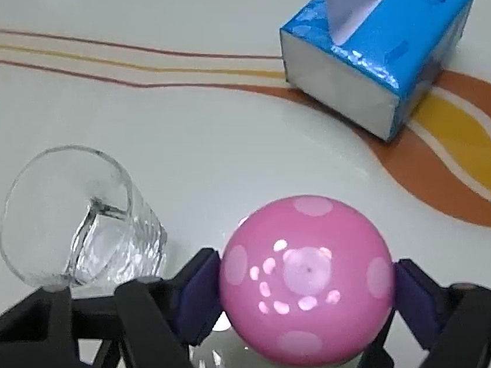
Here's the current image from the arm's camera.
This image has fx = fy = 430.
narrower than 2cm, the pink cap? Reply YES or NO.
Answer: NO
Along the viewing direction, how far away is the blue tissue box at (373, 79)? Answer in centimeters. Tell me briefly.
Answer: Somewhere near 27.1cm.
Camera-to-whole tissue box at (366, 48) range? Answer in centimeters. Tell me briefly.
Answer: 27.5cm.
